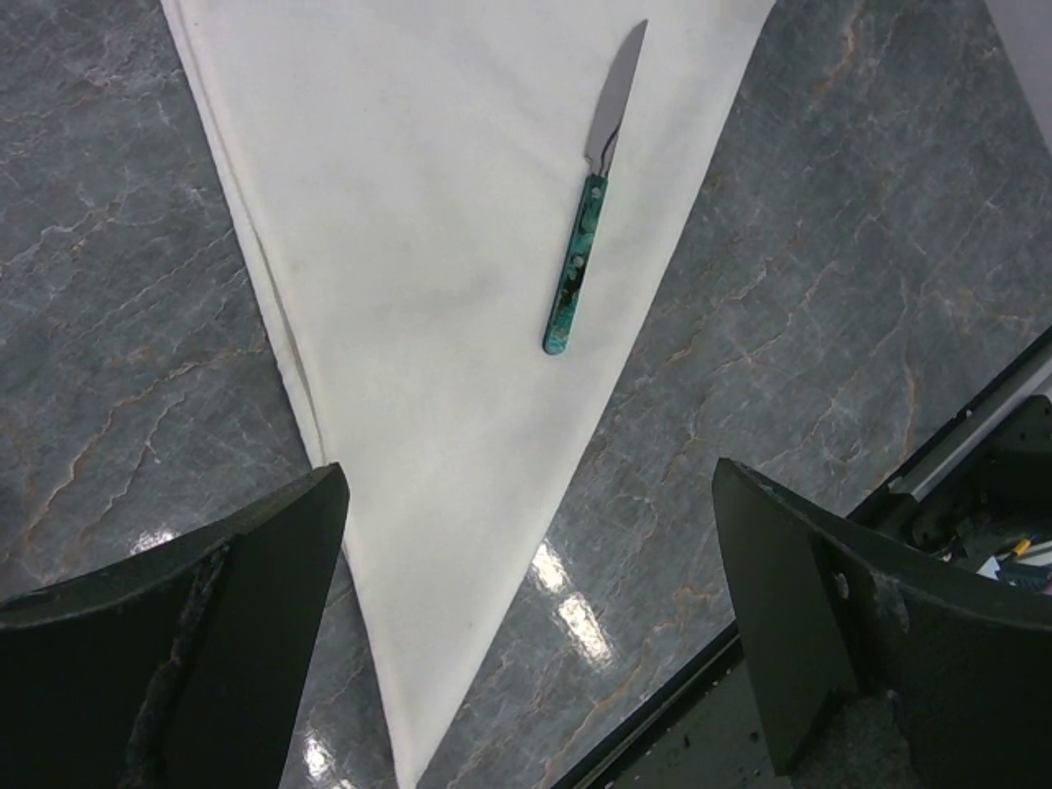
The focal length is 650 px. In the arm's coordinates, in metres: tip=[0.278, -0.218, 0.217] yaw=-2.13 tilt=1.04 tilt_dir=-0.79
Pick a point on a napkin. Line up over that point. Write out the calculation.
Napkin: pixel (444, 280)
Spot straight below the gripper: (395, 477)
Offset right in the image ~ 0.024 m
Offset up in the image ~ 0.108 m
Image right, in the arm's axes = (cos(yaw), sin(yaw)) = (cos(-2.13), sin(-2.13)) = (-0.531, -0.848)
Image up, in the arm's axes = (-sin(yaw), cos(yaw)) = (0.848, -0.531)
Move = offset right * image right + offset up * image up = 0.024 * (-0.531, -0.848) + 0.108 * (0.848, -0.531) = (0.079, -0.078) m
Target = tip + move = (0.278, -0.218) + (0.079, -0.078) = (0.357, -0.296) m
Length of the move = sqrt(0.079**2 + (-0.078)**2) = 0.111 m
Lined up before the move (within 0.02 m)? 0.111 >= 0.02, so no
